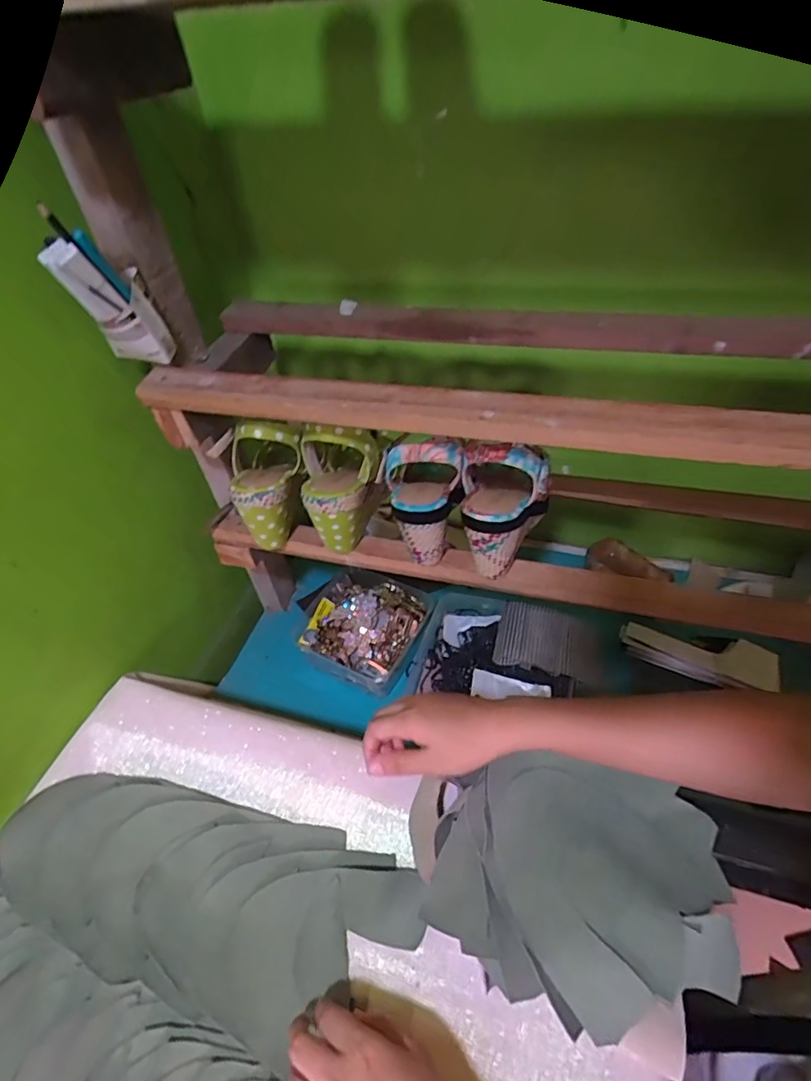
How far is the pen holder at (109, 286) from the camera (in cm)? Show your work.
Endpoints: (38, 205), (169, 365)
True size ≈ 18.5 cm
Apparent size = √((169 - 38)² + (365 - 205)²) = 207 px
Focal length ≈ 530 px
Distance = focal length · true size / apparent size = 530 · 18.5 / 207 = 47.4 cm
